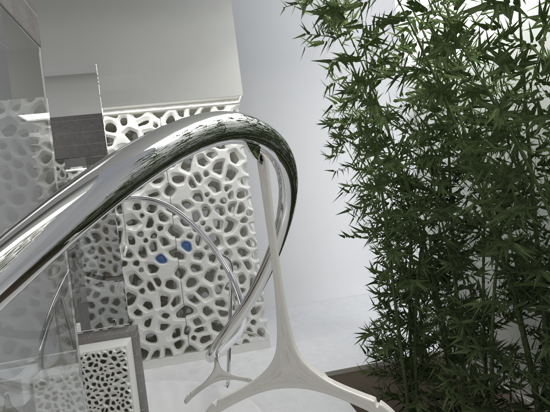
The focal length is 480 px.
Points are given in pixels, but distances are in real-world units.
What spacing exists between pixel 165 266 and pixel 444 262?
145 inches

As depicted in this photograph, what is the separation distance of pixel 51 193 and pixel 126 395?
187 centimetres

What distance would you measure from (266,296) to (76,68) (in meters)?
5.57

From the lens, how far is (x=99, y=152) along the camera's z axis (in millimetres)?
3569

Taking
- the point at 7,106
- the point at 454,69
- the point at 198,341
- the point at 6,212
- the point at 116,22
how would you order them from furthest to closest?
the point at 198,341 > the point at 116,22 > the point at 454,69 > the point at 7,106 > the point at 6,212

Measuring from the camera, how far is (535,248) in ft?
8.64

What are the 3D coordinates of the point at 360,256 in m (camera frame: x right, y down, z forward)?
(1.55, 0.92, 8.60)

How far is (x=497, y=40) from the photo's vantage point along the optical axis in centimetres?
230

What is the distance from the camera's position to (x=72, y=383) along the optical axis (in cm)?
184

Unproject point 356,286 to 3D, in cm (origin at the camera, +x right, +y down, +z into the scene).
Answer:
(146, 144, 857)

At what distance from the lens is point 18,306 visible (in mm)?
1406

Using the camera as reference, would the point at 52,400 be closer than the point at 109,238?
Yes

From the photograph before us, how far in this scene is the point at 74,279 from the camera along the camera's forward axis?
11.6 feet

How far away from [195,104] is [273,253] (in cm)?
516

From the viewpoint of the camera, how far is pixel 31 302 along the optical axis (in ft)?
4.96

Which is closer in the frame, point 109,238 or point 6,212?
point 6,212

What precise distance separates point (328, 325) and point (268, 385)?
5883 mm

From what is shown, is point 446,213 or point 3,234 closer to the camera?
point 3,234

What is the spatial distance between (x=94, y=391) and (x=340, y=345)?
3284 millimetres

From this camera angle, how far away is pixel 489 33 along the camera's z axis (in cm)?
365

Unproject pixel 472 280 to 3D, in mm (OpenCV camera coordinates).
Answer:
(1791, 673, 4309)

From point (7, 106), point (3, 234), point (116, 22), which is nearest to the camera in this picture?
point (3, 234)

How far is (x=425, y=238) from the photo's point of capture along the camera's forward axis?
136 inches
